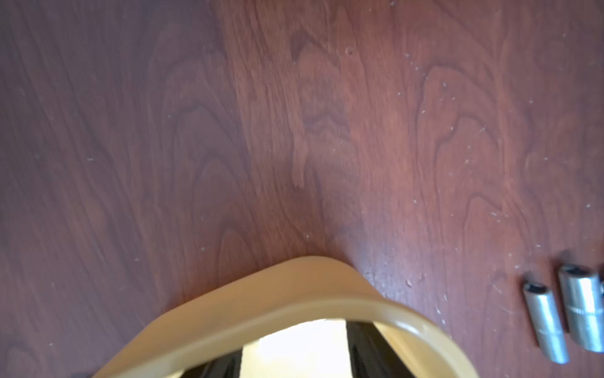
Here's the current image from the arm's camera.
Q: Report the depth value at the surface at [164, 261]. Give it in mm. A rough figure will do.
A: 122 mm
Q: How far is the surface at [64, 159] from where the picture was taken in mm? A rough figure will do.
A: 114 mm
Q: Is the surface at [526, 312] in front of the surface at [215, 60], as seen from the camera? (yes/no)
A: No
